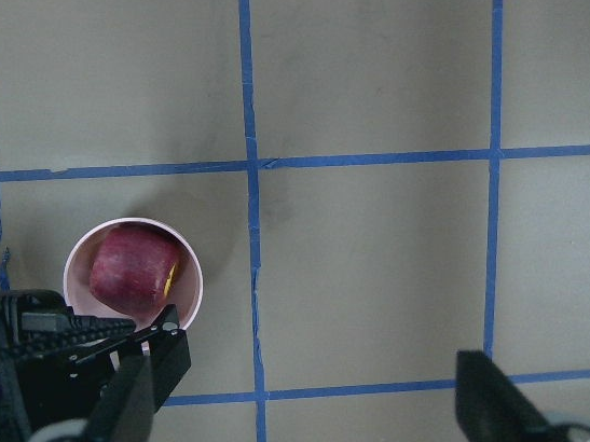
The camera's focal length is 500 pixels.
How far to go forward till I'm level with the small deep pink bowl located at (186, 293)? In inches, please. About 10.9 in, forward only.
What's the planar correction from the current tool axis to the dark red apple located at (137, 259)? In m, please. To center the dark red apple located at (137, 259) on the tool axis, the gripper moves 0.119 m to the left and 0.031 m down.
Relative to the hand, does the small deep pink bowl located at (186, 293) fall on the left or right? From what I can see, left.
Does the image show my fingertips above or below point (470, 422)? In the image, the fingertips are above point (470, 422).
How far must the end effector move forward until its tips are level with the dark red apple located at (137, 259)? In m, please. 0.252 m more.
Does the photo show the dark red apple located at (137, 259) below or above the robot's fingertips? The dark red apple located at (137, 259) appears above the robot's fingertips in the photo.
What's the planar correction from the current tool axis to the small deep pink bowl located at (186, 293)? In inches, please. It's 3.3 in to the left and 2.7 in down.
